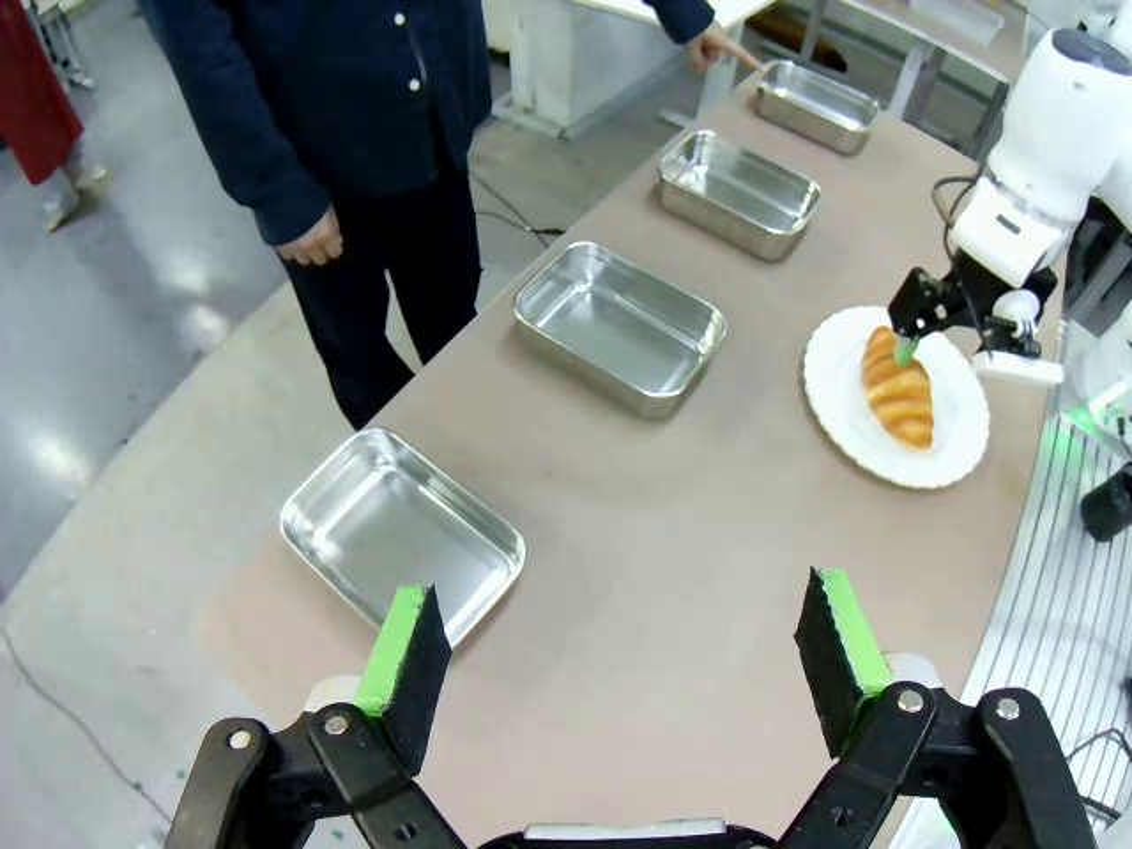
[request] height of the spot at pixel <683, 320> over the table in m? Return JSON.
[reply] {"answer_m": 0.031}
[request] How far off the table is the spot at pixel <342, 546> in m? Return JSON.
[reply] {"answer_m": 0.020}
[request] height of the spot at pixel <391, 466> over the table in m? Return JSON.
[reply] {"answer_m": 0.027}
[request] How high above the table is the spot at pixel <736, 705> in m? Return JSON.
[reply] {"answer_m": 0.000}
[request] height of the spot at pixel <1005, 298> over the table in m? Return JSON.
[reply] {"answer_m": 0.231}
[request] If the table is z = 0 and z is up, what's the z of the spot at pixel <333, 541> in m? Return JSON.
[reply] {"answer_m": 0.023}
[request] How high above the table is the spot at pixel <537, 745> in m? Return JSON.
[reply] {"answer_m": 0.000}
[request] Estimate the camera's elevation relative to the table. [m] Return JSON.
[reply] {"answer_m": 0.516}
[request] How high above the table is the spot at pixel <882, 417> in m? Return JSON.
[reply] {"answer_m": 0.018}
